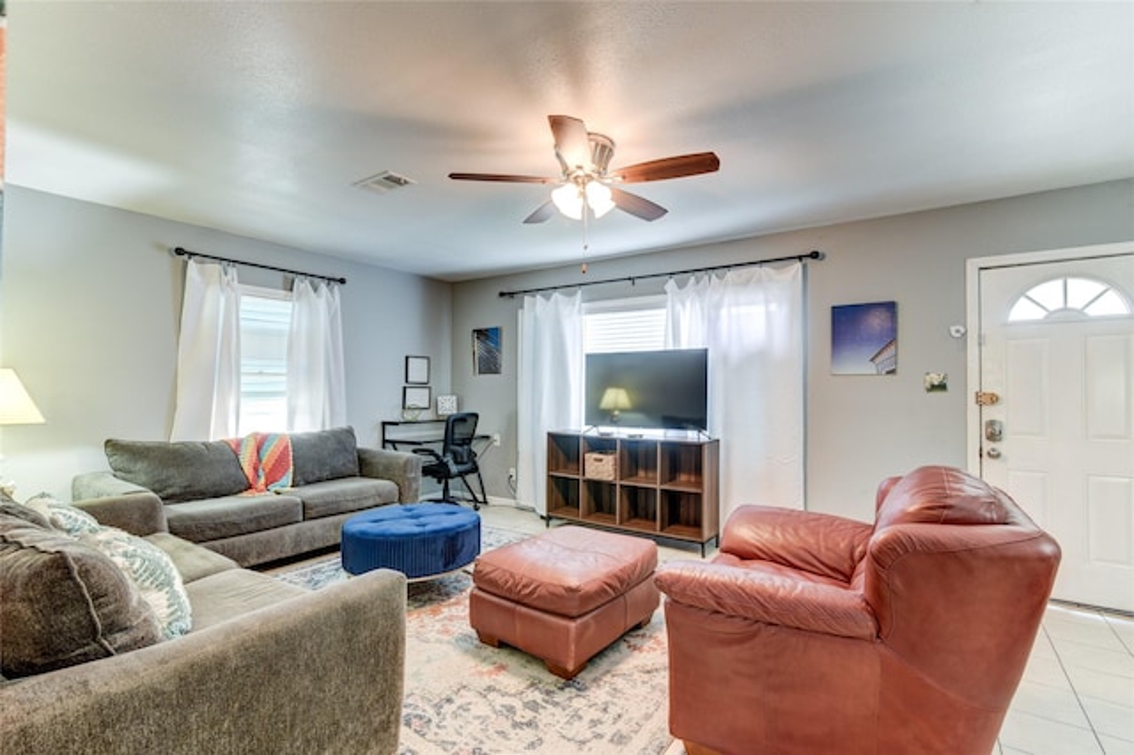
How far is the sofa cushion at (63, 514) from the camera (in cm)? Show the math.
Opposite edges: (28, 499), (96, 532)
Real size ≈ 26.8 cm
Apparent size = √((96 - 28)² + (532 - 499)²) = 76 px
Focal length ≈ 550 px
Distance from the camera = focal length × real size / apparent size = 550 × 26.8 / 76 = 193.9 cm
